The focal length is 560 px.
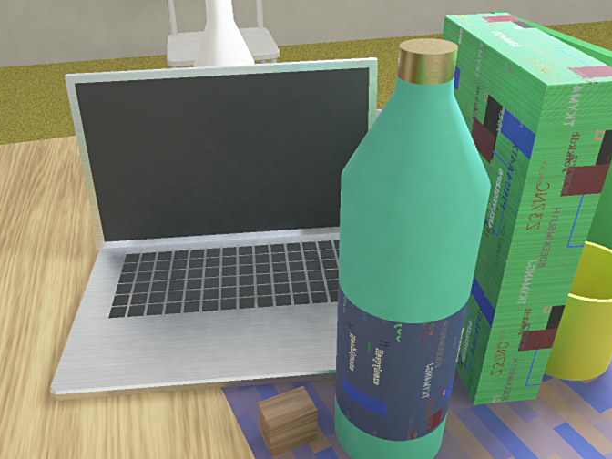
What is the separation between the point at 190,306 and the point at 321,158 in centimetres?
22.5

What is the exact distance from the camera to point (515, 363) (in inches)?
18.22

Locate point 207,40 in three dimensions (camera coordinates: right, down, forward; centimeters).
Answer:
(-11.9, -22.7, 66.8)

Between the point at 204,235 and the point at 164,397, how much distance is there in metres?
0.229

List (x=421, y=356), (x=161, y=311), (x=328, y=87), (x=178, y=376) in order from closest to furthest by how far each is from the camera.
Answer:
(x=421, y=356)
(x=178, y=376)
(x=161, y=311)
(x=328, y=87)

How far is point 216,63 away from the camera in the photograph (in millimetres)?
668

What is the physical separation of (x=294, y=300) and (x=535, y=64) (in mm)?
324

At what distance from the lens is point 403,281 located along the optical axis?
330 millimetres

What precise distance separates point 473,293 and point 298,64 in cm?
30.6

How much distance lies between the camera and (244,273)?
2.040 feet

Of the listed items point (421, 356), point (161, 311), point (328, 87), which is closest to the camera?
point (421, 356)

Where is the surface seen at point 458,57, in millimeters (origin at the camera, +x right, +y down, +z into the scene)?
(124, -140, 460)

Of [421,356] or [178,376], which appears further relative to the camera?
[178,376]

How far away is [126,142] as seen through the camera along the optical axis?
0.618 m

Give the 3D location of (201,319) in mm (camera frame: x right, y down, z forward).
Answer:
(-105, 91, 561)

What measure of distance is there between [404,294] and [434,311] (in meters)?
0.024

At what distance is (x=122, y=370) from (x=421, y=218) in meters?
0.332

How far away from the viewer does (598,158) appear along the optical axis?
1.195ft

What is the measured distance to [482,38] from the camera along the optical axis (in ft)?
1.378

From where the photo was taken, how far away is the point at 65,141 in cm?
96.3

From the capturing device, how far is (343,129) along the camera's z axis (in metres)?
0.638

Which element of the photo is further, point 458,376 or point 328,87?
point 328,87
